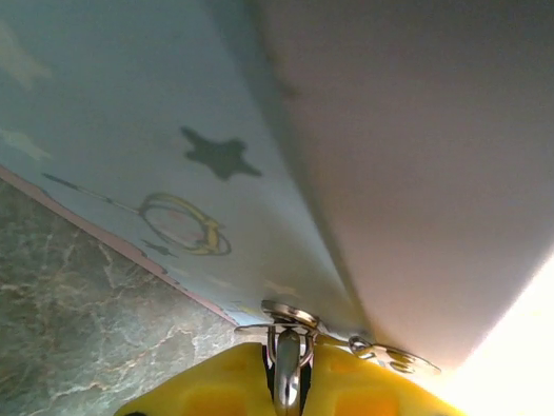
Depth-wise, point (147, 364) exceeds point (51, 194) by 0.040 m.
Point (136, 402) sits 0.067 m from the camera.
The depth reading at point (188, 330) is 0.128 m.
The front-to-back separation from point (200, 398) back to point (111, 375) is 0.030 m.
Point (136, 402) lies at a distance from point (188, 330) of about 0.061 m.
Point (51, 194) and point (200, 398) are 0.044 m apart.
